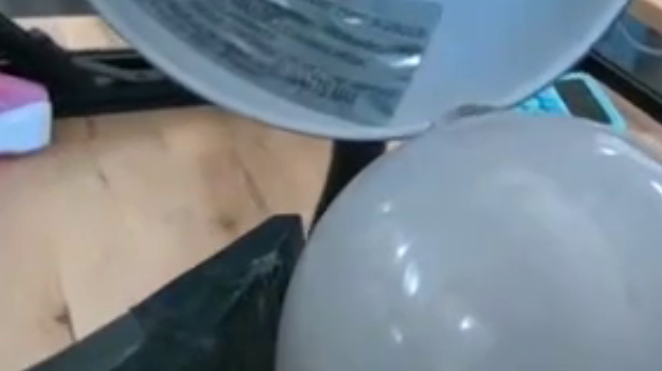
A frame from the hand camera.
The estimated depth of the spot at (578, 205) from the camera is 0.079 m.
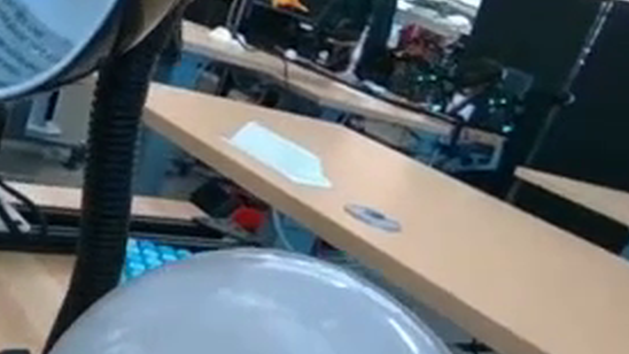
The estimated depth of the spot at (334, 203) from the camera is 1.013 m.
